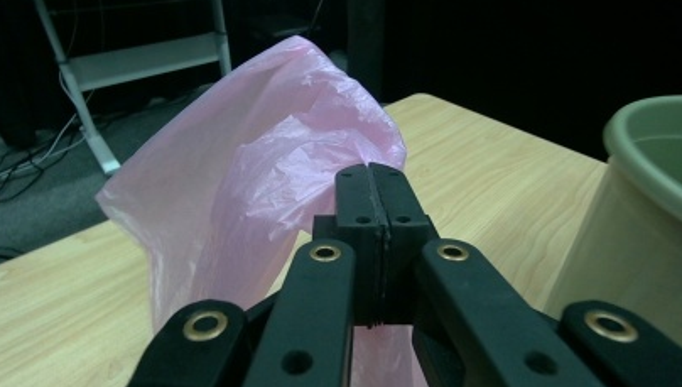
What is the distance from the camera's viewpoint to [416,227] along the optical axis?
8.4 centimetres

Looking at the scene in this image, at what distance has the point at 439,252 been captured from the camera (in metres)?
0.077

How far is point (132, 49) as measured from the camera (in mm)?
1731

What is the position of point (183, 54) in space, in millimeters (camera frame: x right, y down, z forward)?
(-831, -729, 1908)

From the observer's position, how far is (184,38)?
6.190 feet

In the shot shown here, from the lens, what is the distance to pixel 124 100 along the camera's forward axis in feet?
6.523

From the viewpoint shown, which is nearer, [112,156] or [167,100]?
[112,156]

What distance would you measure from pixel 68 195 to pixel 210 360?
5.795 feet

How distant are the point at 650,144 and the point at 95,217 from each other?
1.592 meters

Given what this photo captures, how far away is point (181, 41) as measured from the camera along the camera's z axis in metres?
1.877

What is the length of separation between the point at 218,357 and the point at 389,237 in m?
0.045

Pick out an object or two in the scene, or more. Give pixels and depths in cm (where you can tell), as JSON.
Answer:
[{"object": "pink bag", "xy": [252, 181]}, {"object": "green bucket", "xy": [655, 217], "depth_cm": 20.3}]

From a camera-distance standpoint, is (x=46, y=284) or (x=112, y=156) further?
(x=112, y=156)

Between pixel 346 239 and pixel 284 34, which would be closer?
pixel 346 239

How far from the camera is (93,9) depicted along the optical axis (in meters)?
1.656

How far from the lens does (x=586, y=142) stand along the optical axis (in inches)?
46.03

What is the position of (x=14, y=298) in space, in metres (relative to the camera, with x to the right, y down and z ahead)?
(-0.306, 0.098, 0.338)

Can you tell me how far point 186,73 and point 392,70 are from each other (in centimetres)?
127.1
